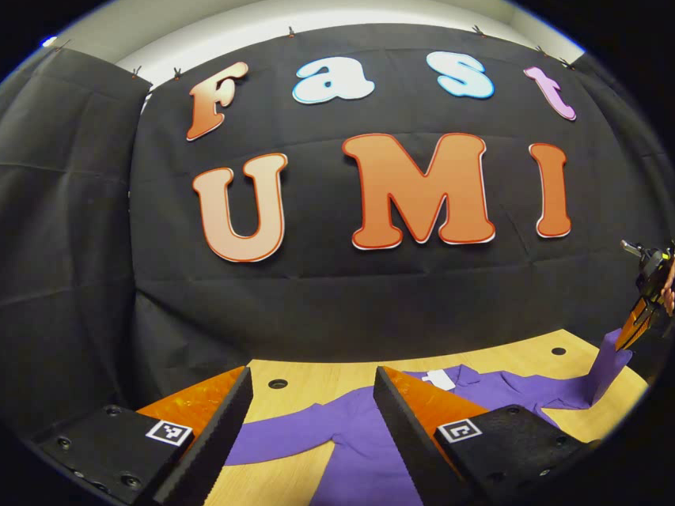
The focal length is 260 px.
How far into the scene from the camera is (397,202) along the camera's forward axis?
0.614m

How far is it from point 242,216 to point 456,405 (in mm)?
725

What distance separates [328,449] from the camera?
1.182 feet

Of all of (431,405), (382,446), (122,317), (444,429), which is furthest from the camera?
(122,317)

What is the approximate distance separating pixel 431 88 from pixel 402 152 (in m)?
0.277

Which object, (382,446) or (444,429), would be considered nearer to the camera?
(444,429)

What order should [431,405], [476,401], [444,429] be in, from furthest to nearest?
[476,401] → [431,405] → [444,429]

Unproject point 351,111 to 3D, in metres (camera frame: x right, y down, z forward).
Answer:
(0.051, -0.446, 0.605)

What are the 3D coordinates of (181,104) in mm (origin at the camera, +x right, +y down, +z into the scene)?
(-596, -689, 701)

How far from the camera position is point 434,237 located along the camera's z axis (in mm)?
621

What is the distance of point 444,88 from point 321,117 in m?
0.387

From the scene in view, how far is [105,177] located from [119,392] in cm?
88.7

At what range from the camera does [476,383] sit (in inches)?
20.13

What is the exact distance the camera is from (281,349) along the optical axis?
0.768 metres

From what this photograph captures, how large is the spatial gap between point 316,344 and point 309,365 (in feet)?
0.318

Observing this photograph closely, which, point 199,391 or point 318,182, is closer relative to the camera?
point 199,391

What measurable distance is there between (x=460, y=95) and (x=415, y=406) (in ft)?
2.688

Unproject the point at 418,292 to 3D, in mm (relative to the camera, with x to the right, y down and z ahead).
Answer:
(223, 120, 663)

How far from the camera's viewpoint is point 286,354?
0.771 metres

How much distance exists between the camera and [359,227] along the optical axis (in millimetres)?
648

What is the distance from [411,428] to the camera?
0.078 meters

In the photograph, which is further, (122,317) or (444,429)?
(122,317)

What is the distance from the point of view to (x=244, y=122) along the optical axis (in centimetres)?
66.8
